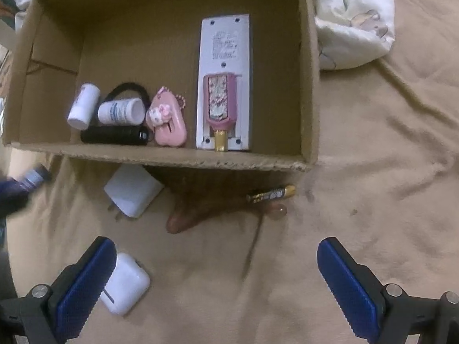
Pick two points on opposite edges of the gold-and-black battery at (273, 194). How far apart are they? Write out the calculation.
Actual size ≈ 3.9 cm
Edge pixels: (247, 201), (295, 189)
Apparent size = √((295 - 247)² + (201 - 189)²) = 49 px
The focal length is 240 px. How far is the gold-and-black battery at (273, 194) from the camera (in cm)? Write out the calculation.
Depth = focal length × actual size / apparent size = 240 × 3.9 / 49 = 19.1 cm
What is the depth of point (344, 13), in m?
0.177
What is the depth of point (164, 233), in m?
0.201
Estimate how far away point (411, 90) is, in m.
0.166
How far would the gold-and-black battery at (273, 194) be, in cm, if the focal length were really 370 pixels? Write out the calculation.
Depth = focal length × actual size / apparent size = 370 × 3.9 / 49 = 29.4 cm
